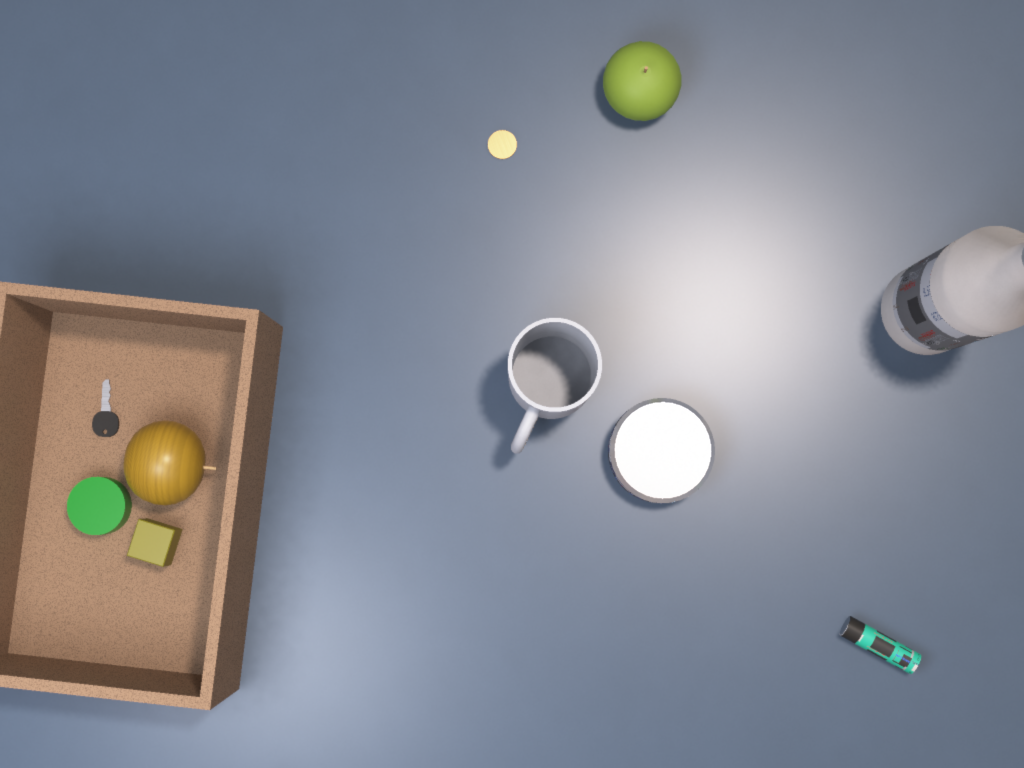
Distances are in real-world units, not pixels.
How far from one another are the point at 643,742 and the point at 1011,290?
0.475 metres

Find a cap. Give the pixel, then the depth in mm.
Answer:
(99, 505), 1233 mm

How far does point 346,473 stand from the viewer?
126.0 cm

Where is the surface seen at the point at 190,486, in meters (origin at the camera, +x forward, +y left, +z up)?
(1.209, 0.255, -0.081)

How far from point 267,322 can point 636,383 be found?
30.7 cm

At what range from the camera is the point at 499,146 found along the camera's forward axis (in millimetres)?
1276

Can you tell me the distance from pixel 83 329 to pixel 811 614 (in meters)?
0.646

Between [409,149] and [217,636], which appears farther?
[409,149]

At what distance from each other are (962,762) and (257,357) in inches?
25.82

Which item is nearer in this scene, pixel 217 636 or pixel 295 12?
pixel 217 636

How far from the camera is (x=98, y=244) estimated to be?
50.13 inches

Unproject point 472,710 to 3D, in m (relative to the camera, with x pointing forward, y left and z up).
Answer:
(1.246, 0.032, -0.267)

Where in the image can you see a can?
(661, 450)

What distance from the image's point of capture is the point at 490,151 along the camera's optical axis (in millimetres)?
1276

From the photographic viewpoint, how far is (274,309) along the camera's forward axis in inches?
49.97

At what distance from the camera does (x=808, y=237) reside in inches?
50.10

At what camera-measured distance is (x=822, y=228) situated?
1.273 metres

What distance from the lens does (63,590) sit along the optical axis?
125.0 cm
